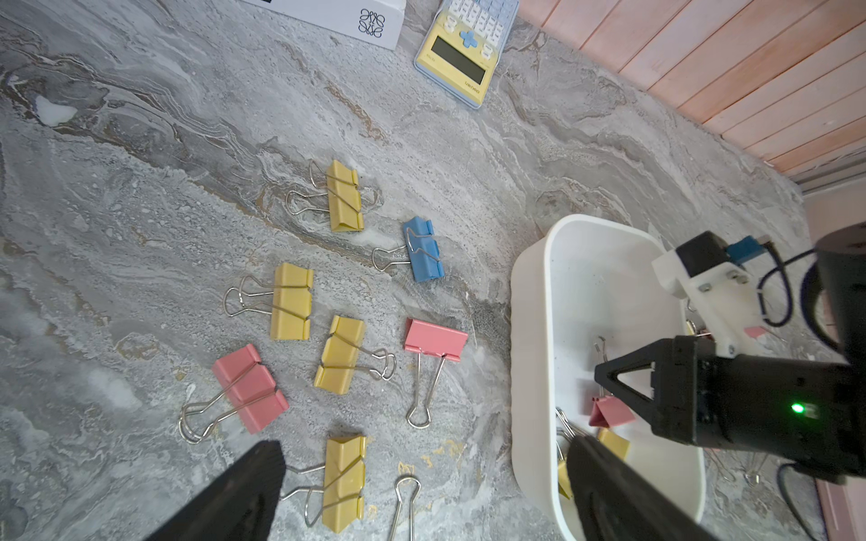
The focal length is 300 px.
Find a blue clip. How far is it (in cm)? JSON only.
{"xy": [422, 246], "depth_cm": 25.6}
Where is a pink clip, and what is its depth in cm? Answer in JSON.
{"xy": [257, 384], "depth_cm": 20.3}
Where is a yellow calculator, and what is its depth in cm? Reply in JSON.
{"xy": [464, 42], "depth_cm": 31.6}
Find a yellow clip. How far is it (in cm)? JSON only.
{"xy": [347, 449], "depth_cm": 21.0}
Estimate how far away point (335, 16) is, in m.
0.27
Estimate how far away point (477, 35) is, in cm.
32.4
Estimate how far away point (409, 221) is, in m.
0.26
